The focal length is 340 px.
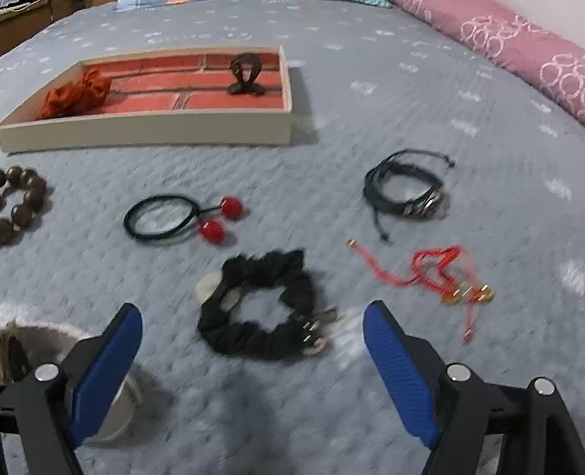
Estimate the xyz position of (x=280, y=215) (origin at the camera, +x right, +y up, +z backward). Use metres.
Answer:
(-0.008, 0.015, -0.232)

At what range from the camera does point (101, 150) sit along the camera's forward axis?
278 millimetres

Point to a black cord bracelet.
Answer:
(405, 191)

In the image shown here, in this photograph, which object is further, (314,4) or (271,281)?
(314,4)

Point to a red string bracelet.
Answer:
(440, 272)

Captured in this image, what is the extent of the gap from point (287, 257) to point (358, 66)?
0.425 meters

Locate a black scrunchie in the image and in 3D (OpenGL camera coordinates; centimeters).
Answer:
(261, 313), at (-1.6, -4.1, -17.6)

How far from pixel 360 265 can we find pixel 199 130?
182 millimetres

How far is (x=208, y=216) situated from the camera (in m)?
0.228

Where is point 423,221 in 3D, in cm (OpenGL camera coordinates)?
(9.7, 1.0, -23.3)

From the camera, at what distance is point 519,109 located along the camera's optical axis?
42.8 cm

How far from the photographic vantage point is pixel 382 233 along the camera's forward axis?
22.1 centimetres

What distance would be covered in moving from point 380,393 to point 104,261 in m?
0.179

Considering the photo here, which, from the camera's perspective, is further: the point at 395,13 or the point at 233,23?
the point at 395,13

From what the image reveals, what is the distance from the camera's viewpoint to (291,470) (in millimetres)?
117

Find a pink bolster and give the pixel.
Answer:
[549, 69]

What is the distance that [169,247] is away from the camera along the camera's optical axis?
0.672 feet

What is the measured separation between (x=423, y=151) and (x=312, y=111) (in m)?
0.129

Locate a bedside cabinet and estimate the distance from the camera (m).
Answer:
(22, 14), 1.074 m

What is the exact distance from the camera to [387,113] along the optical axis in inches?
14.01

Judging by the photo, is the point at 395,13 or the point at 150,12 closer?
the point at 150,12

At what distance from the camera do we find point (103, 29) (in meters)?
0.795
